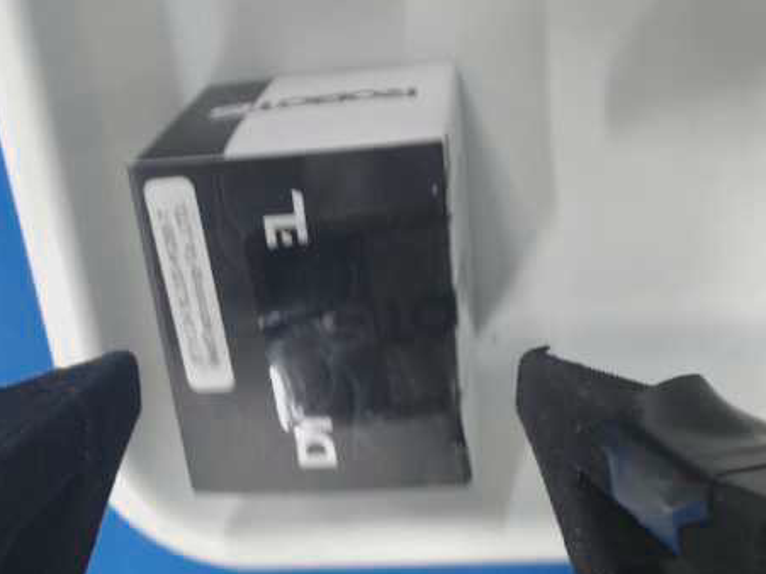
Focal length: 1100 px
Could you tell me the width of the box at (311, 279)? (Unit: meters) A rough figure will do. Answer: Roughly 0.05 m.
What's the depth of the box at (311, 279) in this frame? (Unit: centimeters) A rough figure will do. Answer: Roughly 16 cm.
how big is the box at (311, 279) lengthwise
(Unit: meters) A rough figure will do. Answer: 0.07 m or so.
